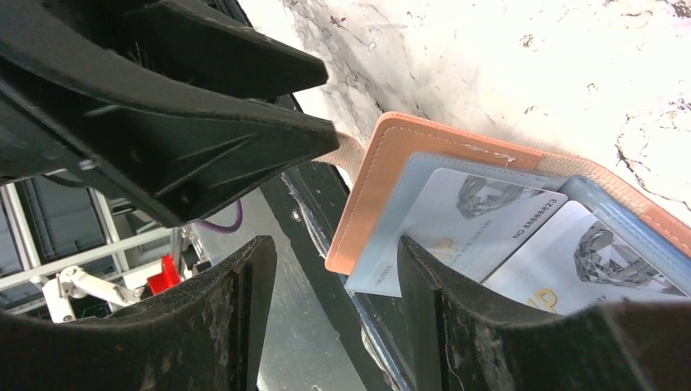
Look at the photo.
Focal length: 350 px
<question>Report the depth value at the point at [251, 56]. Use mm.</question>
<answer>About 171 mm</answer>
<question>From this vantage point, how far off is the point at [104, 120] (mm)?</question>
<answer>About 120 mm</answer>
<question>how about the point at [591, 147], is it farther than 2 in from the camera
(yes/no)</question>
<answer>Yes</answer>
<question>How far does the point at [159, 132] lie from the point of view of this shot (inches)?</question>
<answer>About 5.1 in</answer>
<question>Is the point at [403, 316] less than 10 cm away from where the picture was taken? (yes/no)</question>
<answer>No</answer>
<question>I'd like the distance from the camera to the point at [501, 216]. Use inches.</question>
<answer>About 5.3 in</answer>
